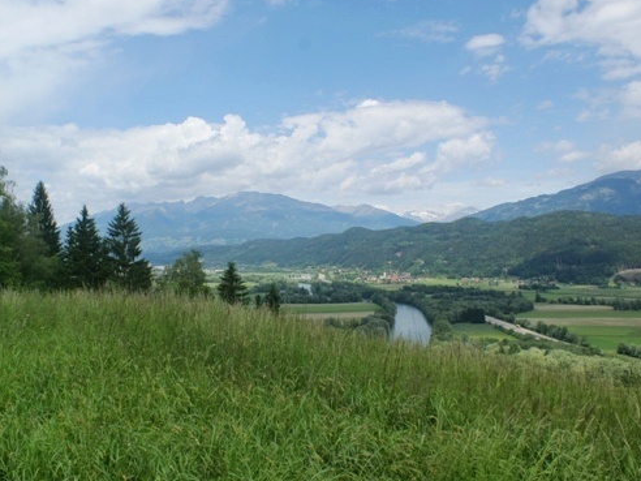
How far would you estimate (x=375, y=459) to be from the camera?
3619 mm

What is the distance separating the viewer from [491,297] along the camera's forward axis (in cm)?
3826

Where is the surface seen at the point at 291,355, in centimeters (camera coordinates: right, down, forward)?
(-34, 130, 551)

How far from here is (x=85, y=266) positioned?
49604 millimetres

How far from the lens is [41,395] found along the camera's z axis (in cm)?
431

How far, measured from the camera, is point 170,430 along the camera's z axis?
373 cm

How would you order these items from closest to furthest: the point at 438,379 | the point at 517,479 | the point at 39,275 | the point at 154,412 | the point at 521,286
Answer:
the point at 517,479, the point at 154,412, the point at 438,379, the point at 39,275, the point at 521,286

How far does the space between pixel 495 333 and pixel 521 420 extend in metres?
11.3

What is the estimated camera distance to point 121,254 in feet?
182

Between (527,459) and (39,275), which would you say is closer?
(527,459)

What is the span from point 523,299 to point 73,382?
38.6m

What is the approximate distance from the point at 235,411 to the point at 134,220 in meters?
59.4

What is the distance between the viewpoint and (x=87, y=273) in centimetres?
4923

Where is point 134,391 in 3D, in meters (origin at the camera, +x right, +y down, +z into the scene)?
(-1.69, 1.38, 4.35)

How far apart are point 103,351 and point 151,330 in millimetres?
742

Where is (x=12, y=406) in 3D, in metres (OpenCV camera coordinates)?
(-2.68, 1.44, 4.09)

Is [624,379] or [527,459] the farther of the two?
[624,379]

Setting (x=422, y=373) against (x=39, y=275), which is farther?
(x=39, y=275)

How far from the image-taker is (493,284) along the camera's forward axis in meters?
56.6

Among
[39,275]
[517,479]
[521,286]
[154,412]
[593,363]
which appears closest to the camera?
[517,479]

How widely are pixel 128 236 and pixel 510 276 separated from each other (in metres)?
51.5

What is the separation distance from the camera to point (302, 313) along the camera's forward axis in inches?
291

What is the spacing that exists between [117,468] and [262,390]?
4.99 feet
